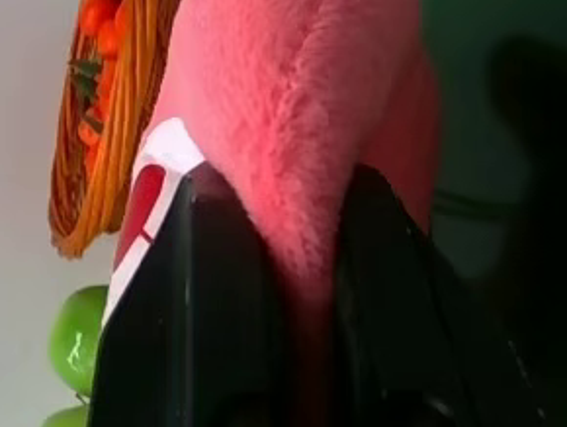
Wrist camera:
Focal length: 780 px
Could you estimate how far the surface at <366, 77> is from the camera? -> About 8.0 centimetres
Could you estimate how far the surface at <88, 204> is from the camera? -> About 43.1 centimetres
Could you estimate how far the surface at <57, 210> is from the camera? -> About 56.9 centimetres
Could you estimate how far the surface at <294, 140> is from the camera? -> About 7.4 centimetres
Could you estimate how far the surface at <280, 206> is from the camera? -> About 7.3 centimetres
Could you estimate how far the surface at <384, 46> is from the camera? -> About 8.3 centimetres
